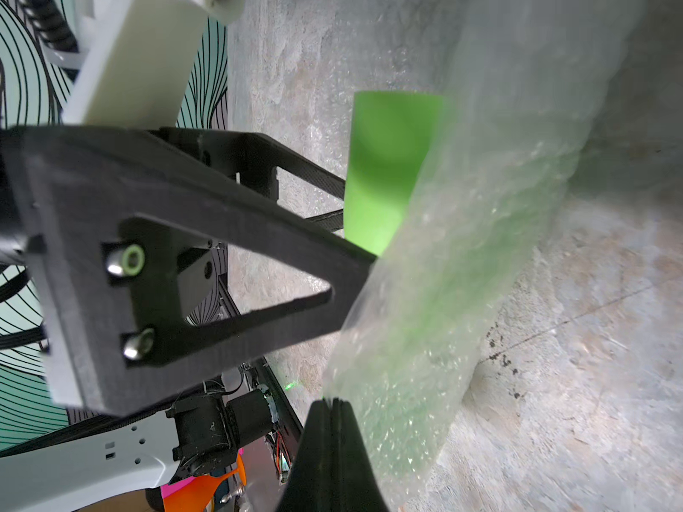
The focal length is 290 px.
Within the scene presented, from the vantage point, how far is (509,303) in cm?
15.7

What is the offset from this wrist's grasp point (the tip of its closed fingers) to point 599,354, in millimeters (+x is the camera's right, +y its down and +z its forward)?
(116, -10, 36)

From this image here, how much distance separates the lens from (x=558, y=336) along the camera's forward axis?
0.465 ft

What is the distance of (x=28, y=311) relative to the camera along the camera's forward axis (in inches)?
18.60

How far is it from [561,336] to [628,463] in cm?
5.1

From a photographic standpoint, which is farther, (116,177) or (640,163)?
(640,163)

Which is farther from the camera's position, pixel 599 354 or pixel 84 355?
pixel 599 354

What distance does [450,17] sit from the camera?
6.31 inches

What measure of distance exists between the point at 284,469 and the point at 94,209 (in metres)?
0.499

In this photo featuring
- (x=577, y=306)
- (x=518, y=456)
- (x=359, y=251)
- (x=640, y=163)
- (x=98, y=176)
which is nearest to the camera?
(x=98, y=176)

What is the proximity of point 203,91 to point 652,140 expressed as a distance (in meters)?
0.543

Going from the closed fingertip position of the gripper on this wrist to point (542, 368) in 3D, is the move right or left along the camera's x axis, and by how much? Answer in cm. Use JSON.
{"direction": "right", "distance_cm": 10.4}

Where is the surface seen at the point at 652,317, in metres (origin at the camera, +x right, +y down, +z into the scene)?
(0.119, 0.022, 0.117)

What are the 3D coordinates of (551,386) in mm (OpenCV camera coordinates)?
(102, 59, 147)

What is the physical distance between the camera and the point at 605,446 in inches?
5.26

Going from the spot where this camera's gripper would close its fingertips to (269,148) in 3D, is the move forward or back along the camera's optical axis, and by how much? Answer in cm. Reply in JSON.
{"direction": "forward", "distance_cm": 5.1}

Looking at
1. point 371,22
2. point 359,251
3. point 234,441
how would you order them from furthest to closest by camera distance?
point 234,441 → point 371,22 → point 359,251

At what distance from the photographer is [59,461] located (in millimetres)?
293

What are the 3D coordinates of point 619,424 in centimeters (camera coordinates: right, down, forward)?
(11.7, 6.7, 12.9)

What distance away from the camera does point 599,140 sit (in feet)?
0.399

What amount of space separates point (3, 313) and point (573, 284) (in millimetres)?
758

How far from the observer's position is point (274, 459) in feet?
1.540

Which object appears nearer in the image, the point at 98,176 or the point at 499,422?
the point at 98,176

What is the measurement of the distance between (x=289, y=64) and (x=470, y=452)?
1.138 ft

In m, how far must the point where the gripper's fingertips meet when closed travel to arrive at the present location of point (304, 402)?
0.318

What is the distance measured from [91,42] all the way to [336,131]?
0.587 ft

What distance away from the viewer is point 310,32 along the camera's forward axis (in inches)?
10.25
